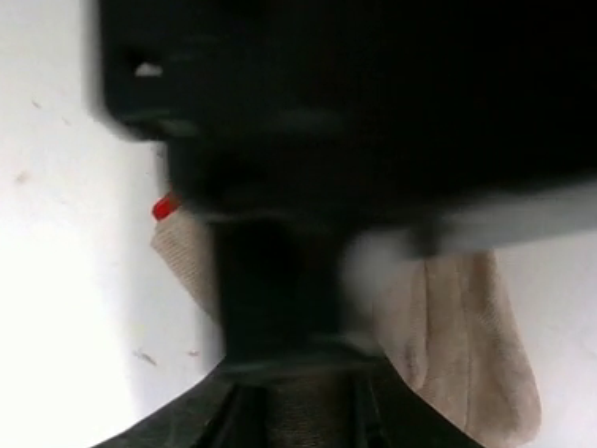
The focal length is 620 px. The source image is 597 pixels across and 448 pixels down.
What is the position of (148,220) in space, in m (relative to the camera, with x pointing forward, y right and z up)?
(0.166, -0.039, 0.001)

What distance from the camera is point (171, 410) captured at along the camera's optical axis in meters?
0.097

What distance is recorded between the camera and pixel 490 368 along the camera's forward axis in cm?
15.2

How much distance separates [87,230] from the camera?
169mm

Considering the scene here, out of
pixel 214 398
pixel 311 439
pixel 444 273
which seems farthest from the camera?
pixel 444 273

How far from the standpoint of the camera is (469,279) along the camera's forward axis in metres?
0.151

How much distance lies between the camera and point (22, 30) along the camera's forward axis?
0.509ft

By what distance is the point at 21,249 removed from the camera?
17.4 centimetres

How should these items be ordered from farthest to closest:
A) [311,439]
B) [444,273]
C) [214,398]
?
1. [444,273]
2. [311,439]
3. [214,398]

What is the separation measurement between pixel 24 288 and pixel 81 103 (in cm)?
5.7

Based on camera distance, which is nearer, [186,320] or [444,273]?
[444,273]

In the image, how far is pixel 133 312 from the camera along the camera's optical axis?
0.574 feet

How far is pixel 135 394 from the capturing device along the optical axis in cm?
18.4

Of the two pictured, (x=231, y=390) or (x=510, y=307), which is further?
(x=510, y=307)

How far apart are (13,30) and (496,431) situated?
0.505 feet

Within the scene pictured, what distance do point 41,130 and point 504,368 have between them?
0.429 ft

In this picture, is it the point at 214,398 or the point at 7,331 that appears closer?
the point at 214,398

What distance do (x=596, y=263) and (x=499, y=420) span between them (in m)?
0.046

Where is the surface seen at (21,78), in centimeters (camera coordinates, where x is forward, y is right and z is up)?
(15.9, -6.8, 3.5)

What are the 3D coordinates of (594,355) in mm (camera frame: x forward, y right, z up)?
(157, 78, -35)

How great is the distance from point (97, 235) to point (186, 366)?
0.044 m

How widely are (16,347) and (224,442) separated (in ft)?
0.403

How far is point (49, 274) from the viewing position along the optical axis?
0.175 m
